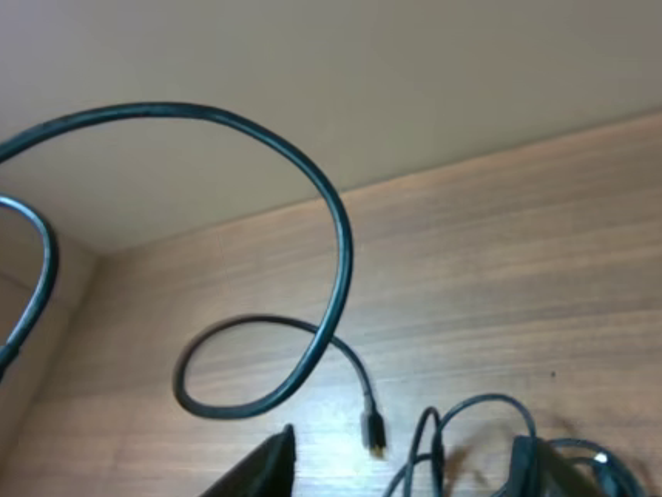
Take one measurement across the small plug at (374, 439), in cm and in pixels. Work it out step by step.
Real size ≈ 4.6 cm
Edge pixels: (371, 410), (376, 457)
Size in the image = √((376 - 371)² + (457 - 410)²) = 47 px
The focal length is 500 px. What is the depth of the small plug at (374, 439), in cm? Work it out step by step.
Distance from the camera = focal length × real size / size in the image = 500 × 4.6 / 47 = 48.9 cm
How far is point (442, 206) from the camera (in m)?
0.605
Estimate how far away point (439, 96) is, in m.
0.551
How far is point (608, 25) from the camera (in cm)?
46.1
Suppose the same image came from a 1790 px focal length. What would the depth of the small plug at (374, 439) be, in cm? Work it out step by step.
Distance from the camera = focal length × real size / size in the image = 1790 × 4.6 / 47 = 175.2 cm
